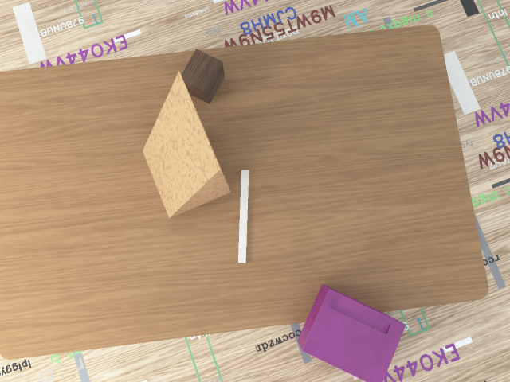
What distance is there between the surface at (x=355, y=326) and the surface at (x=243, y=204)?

Approx. 0.21 m

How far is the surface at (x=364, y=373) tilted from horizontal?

Approx. 0°

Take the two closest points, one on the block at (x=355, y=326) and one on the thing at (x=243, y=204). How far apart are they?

Approx. 0.10 m

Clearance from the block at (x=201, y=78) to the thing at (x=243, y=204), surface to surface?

Approx. 0.11 m

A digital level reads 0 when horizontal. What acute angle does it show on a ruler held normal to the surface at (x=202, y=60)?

Approx. 90°

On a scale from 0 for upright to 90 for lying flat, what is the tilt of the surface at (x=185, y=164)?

Approx. 27°

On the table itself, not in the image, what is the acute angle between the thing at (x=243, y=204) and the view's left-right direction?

Approx. 88°

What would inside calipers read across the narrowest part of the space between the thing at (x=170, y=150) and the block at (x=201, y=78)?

Approx. 0.03 m

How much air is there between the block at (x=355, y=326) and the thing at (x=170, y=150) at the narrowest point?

Approx. 0.17 m

